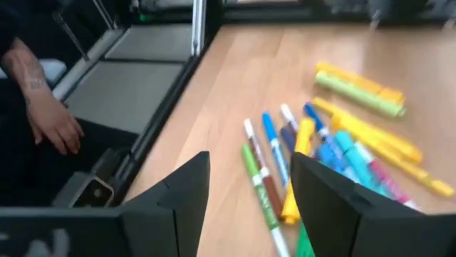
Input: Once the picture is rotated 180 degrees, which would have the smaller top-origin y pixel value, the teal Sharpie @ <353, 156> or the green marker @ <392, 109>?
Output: the teal Sharpie
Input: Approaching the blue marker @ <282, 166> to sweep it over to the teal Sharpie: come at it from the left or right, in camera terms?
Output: left
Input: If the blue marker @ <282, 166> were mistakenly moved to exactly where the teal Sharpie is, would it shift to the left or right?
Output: right
